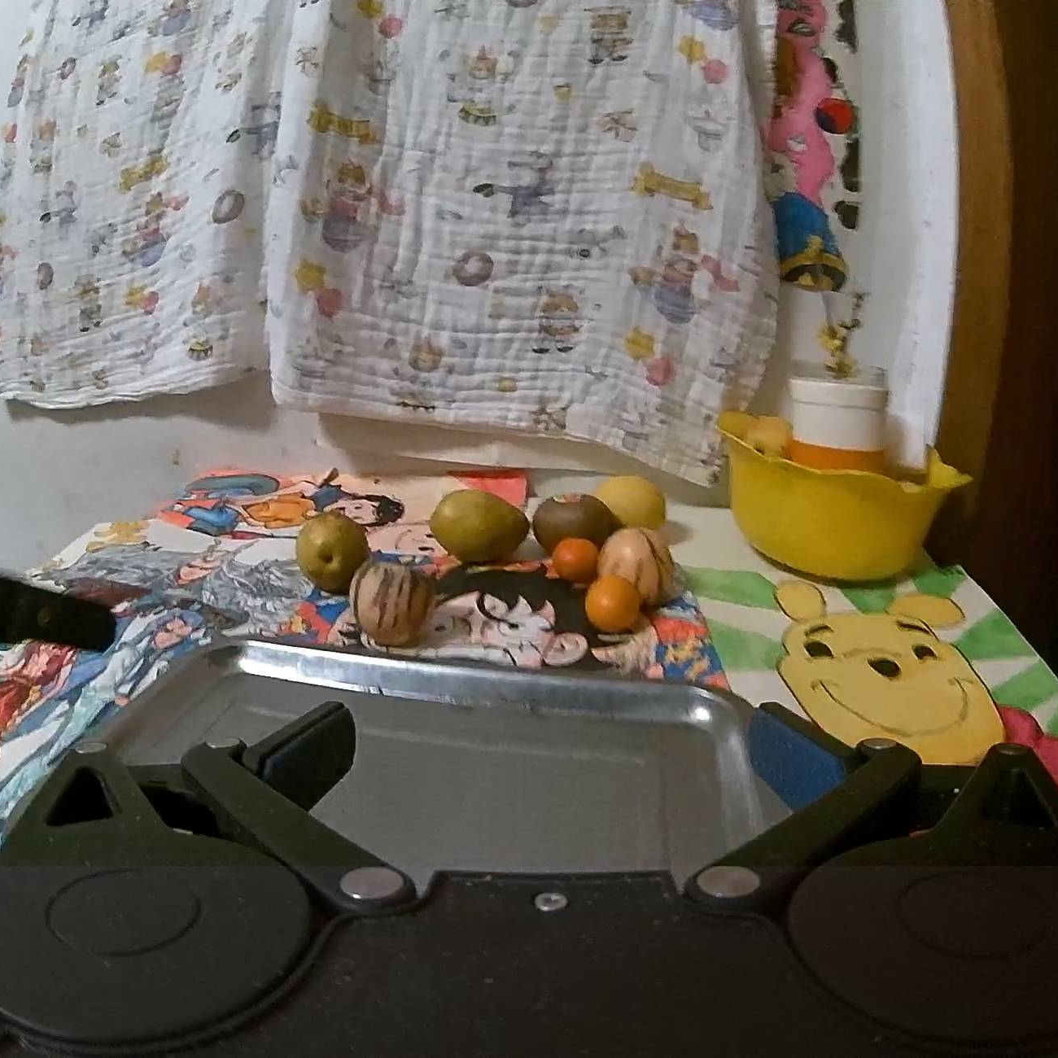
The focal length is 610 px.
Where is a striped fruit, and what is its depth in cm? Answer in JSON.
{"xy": [392, 603], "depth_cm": 32.9}
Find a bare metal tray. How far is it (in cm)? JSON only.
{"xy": [480, 692], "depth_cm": 29.9}
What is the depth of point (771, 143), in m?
0.444
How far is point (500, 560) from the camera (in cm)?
46.1
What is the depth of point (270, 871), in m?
0.053
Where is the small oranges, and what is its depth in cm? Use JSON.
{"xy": [614, 605], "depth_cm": 36.5}
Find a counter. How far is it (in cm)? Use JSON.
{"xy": [911, 652], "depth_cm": 35.3}
